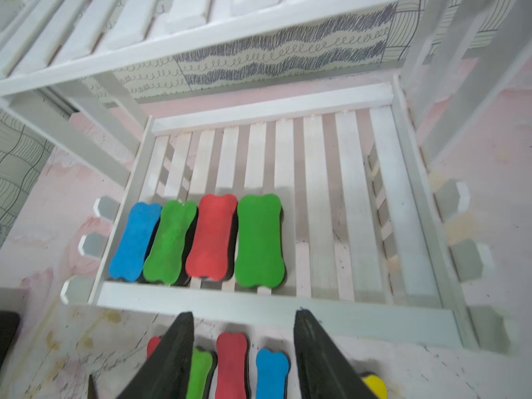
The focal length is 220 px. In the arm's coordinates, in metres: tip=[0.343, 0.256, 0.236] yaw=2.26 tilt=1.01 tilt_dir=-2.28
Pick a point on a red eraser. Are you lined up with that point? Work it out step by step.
Red eraser: at (210, 259)
Where the gripper would land if it went straight down: (270, 327)
Error right in the picture ≈ -0.045 m
Error up in the picture ≈ 0.045 m
Picture right, in the arm's axes = (cos(yaw), sin(yaw)) = (cos(2.26), sin(2.26)) = (-0.636, 0.772)
Picture up, in the arm's axes = (-sin(yaw), cos(yaw)) = (-0.772, -0.636)
Move = error right · picture right + error up · picture up = -0.045 · (-0.636, 0.772) + 0.045 · (-0.772, -0.636) = (-0.006, -0.063) m
Target = tip + move = (0.343, 0.256) + (-0.006, -0.063) = (0.337, 0.193) m
Length of the move = √((-0.006)² + (-0.063)²) = 0.063 m
Lined up (within 0.02 m)? 0.063 ≥ 0.02, so no
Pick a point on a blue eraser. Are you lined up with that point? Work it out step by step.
Blue eraser: at (126, 266)
Where the gripper would land if it went straight down: (270, 327)
Error right in the picture ≈ -0.128 m
Error up in the picture ≈ 0.044 m
Picture right, in the arm's axes = (cos(yaw), sin(yaw)) = (cos(2.26), sin(2.26)) = (-0.636, 0.772)
Picture up, in the arm's axes = (-sin(yaw), cos(yaw)) = (-0.772, -0.636)
Move = error right · picture right + error up · picture up = -0.128 · (-0.636, 0.772) + 0.044 · (-0.772, -0.636) = (0.047, -0.127) m
Target = tip + move = (0.343, 0.256) + (0.047, -0.127) = (0.390, 0.129) m
Length of the move = √(0.047² + (-0.127)²) = 0.135 m
Lined up (within 0.02 m)? 0.135 ≥ 0.02, so no
